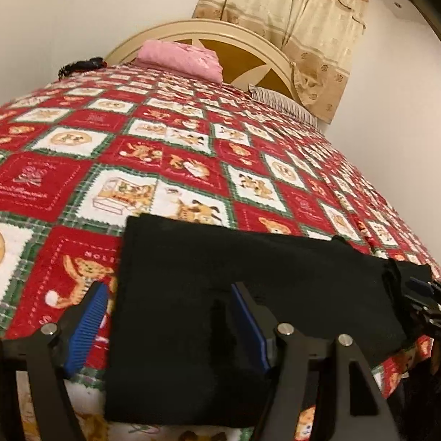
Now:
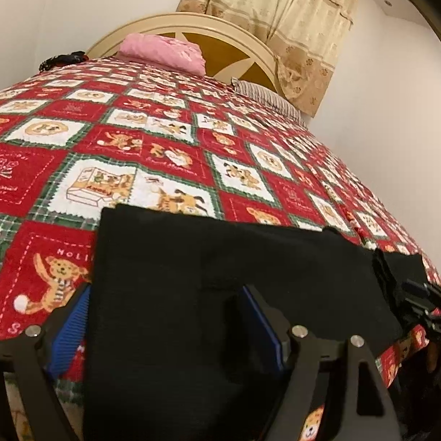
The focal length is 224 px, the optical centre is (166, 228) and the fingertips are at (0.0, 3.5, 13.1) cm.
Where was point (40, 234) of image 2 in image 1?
[69, 238]
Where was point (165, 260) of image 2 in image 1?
[180, 266]
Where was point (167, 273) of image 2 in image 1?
[181, 278]
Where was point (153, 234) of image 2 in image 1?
[171, 243]
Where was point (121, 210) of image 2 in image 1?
[143, 220]
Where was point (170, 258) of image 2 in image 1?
[185, 265]
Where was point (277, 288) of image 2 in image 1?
[281, 296]
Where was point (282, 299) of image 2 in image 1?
[285, 307]
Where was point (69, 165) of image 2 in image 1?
[95, 175]
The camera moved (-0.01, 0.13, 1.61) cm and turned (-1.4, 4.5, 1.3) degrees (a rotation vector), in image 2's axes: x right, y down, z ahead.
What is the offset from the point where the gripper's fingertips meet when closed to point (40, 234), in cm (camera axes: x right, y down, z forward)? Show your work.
Match in image 1: (69, 238)
Lens distortion: too large to triangulate
Estimated depth ≈ 11.7 cm
Right of the camera ≈ -7.5 cm
Down from the camera ≈ 0.3 cm
From the fingertips = (right, down, depth) - fingertips = (-7.5, 0.3, 11.7) - (0.0, 3.5, 13.1) = (-7.5, -3.2, -1.4) cm
Would closing now pinch that exact spot? no
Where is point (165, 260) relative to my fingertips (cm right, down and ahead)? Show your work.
Match in image 1: (180, 266)
Lens distortion: small
Without the rotation = (180, 266) rotated by (1.4, -4.5, -1.3) degrees = (163, 260)
Disparity in x = 163 - 165 = -2 px, too small to triangulate
Estimated depth ≈ 11.3 cm
Right of the camera = (x - centre x) * depth / focal length = (165 - 166) * 11.3 / 224 = -0.1 cm
Down from the camera = (y - centre y) * depth / focal length = (260 - 228) * 11.3 / 224 = 1.6 cm
From the fingertips = (right, down, depth) - fingertips = (-0.1, 1.6, 11.3) - (0.0, 3.5, 13.1) = (-0.1, -1.9, -1.8) cm
Would closing now pinch that exact spot? no
